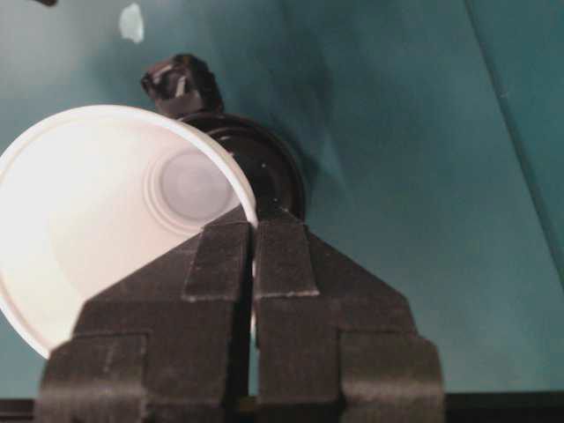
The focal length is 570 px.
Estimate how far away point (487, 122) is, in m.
0.277
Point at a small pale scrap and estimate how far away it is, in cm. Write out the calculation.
Position in the image: (132, 26)
Opposite edges: (119, 26), (143, 21)
Apparent span = √((143 − 119)² + (26 − 21)²) = 25 px
Physical span ≈ 1.2 cm
Distance from the camera = focal length × physical span ÷ apparent span = 570 × 1.2 ÷ 25 = 27.4 cm
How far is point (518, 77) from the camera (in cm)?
27.3
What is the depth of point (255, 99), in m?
0.285
